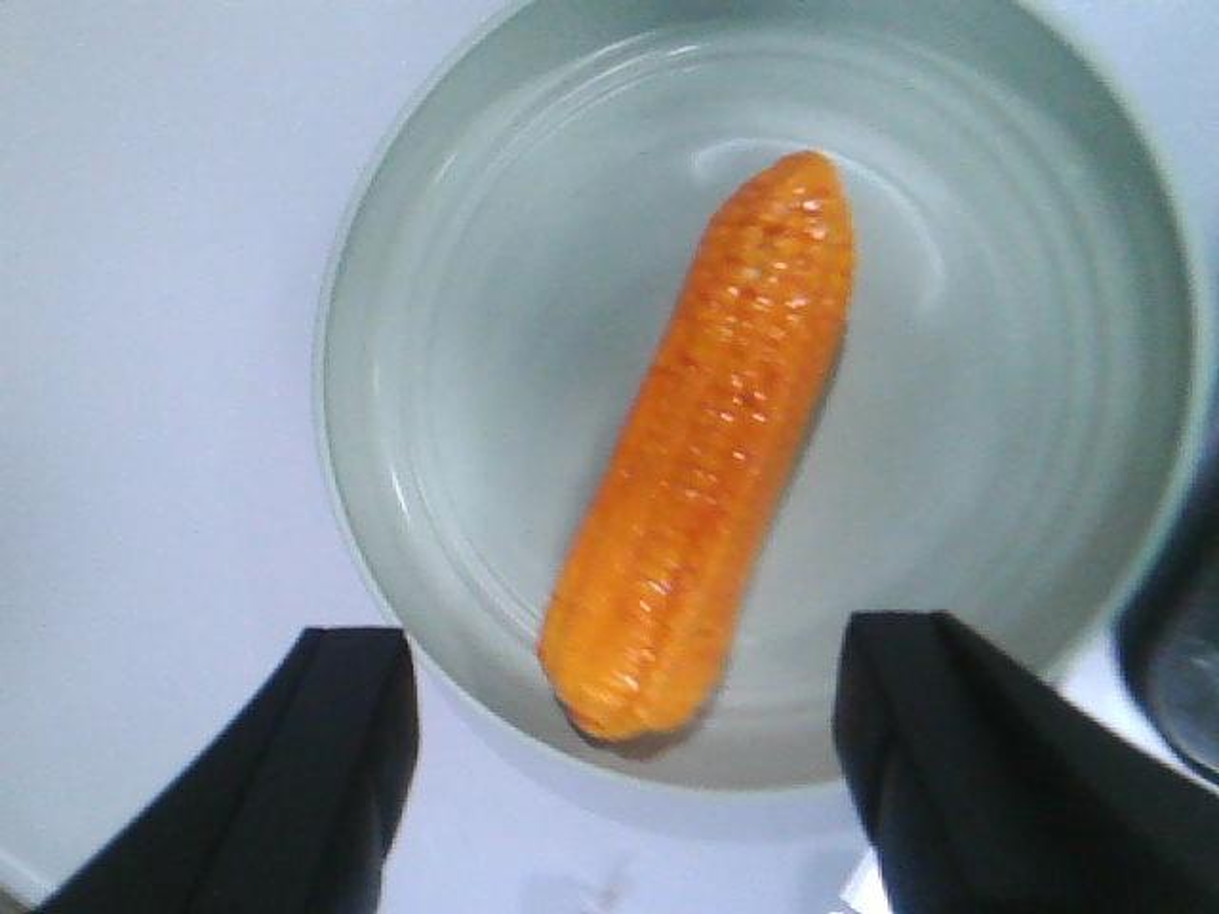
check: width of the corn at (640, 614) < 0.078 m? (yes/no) Yes
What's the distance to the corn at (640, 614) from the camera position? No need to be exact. The depth is 19 cm.
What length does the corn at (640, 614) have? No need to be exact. Around 13 cm, longest side.
